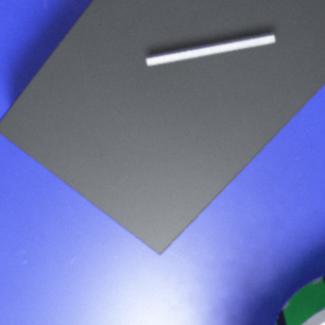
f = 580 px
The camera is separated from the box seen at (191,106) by 25.9cm.
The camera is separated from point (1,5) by 27.4cm.
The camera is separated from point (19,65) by 28.3cm.
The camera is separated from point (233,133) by 26.2cm.
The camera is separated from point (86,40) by 25.1cm.
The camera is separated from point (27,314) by 33.4cm.
